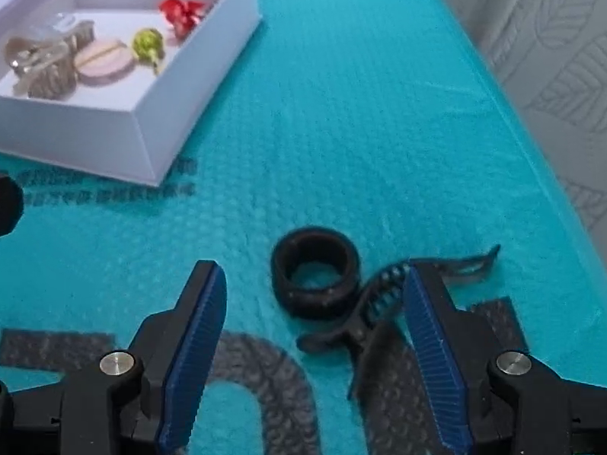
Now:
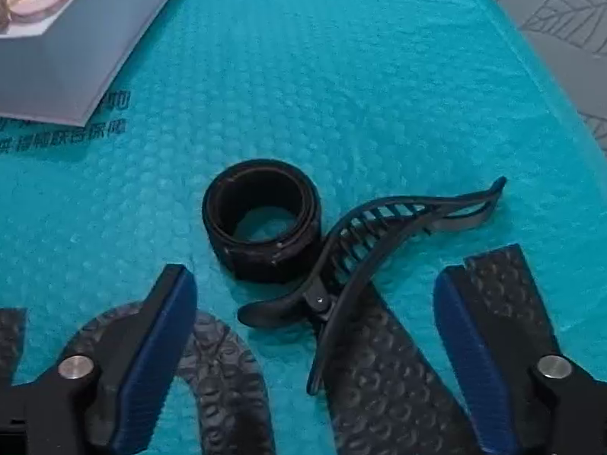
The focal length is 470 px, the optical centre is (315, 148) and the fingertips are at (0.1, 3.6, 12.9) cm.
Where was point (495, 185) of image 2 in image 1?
[492, 250]
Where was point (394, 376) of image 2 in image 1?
[410, 390]
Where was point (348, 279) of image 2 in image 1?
[378, 318]
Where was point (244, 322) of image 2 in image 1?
[300, 348]
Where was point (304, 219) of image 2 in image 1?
[348, 274]
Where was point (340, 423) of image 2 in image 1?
[369, 424]
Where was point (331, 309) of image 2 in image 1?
[367, 339]
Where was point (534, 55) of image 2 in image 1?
[532, 142]
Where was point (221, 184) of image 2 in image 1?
[284, 245]
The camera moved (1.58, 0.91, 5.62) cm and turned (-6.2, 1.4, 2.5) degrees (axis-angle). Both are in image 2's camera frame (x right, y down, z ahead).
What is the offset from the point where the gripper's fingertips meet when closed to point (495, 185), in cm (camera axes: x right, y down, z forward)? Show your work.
Match in image 1: (492, 250)
Lens distortion: too large to triangulate
Depth by eye ≈ 18.6 cm
Right of the camera ≈ 7.5 cm
Down from the camera ≈ 1.5 cm
From the fingertips = (right, down, depth) - fingertips = (7.5, 1.5, 18.6) - (0.1, 3.6, 12.9) = (7.4, -2.1, 5.7) cm
Between the fingers? no
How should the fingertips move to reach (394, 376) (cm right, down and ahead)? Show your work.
Match in image 1: (410, 390)
Lens distortion: too large to triangulate
Depth by eye ≈ 14.4 cm
Right of the camera ≈ 2.7 cm
Down from the camera ≈ 7.7 cm
From the fingertips = (right, down, depth) - fingertips = (2.7, 7.7, 14.4) - (0.1, 3.6, 12.9) = (2.6, 4.1, 1.5) cm
Between the fingers? no
